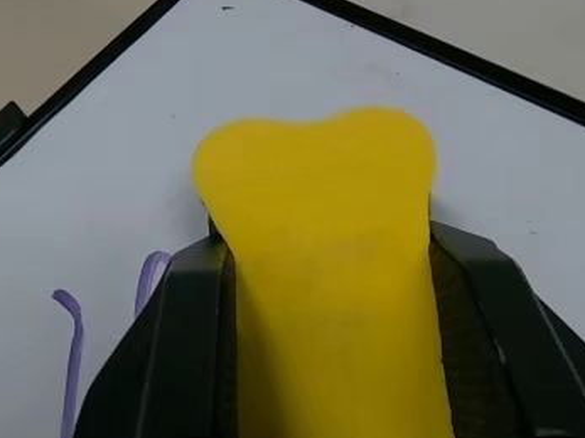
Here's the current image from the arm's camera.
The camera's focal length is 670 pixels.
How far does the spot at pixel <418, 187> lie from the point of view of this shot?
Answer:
Around 9.8 centimetres.
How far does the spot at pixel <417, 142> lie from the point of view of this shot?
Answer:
Around 10.2 centimetres.
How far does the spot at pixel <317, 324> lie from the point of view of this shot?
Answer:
Around 9.2 centimetres.
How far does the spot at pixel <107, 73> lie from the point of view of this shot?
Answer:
Around 14.9 centimetres.
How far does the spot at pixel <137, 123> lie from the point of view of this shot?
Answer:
Around 14.0 centimetres.
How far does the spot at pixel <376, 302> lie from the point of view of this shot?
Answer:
Around 9.2 centimetres.
